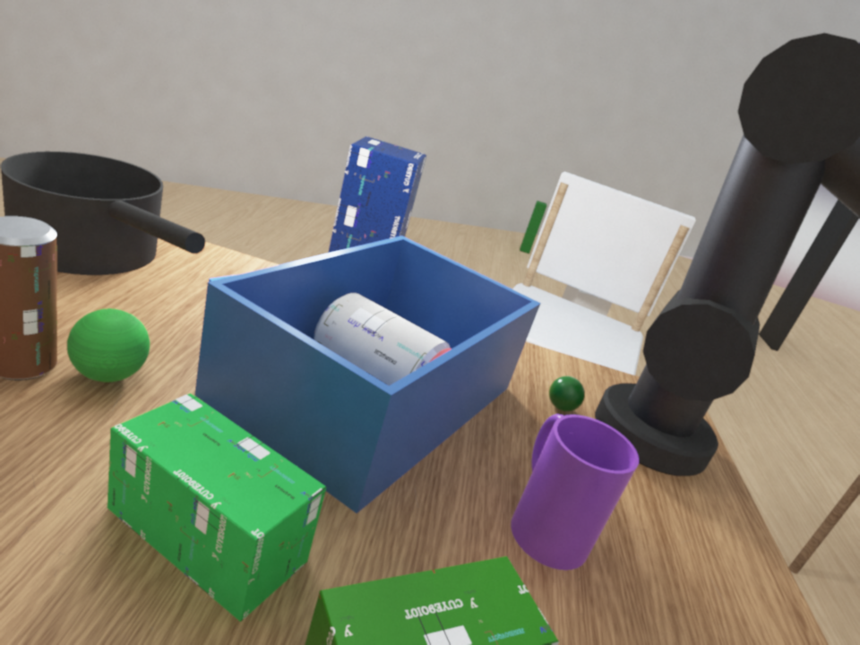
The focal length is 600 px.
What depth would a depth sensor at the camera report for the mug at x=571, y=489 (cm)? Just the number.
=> 46.1
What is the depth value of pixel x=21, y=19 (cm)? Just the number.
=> 273.2
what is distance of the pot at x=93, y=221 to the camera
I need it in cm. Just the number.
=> 67.4
